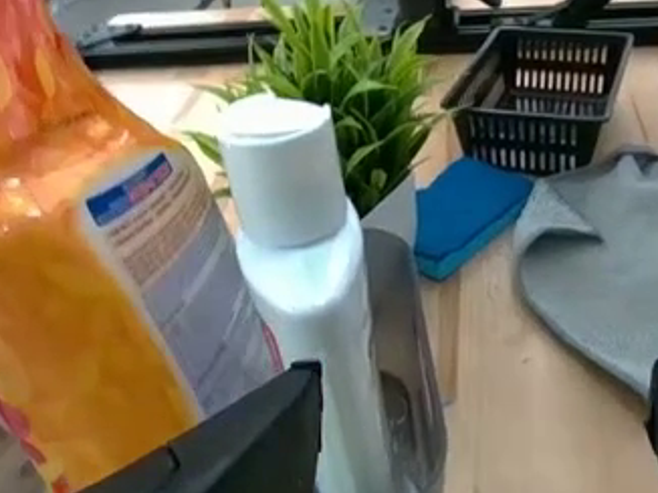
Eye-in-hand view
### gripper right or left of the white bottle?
right

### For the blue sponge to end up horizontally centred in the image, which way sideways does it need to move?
left

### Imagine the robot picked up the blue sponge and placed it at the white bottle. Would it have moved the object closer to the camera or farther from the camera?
closer

